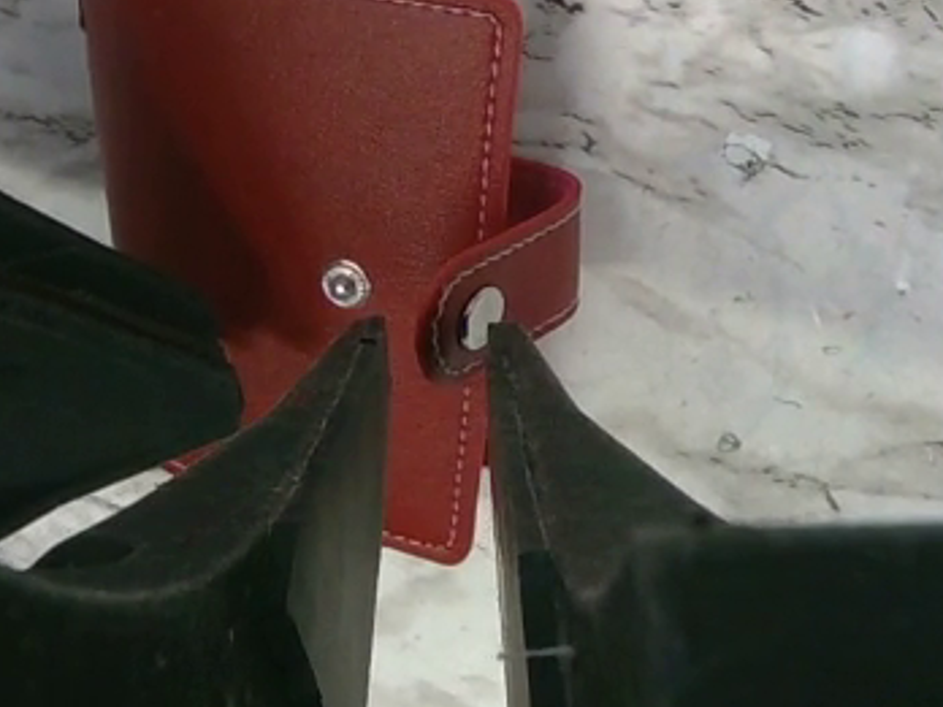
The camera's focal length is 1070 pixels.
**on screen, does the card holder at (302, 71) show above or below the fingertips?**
In the photo, the card holder at (302, 71) is above the fingertips.

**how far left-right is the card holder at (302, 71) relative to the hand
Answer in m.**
Estimate: 0.021 m to the left.

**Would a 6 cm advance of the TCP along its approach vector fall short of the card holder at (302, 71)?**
no

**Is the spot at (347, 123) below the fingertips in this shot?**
No.

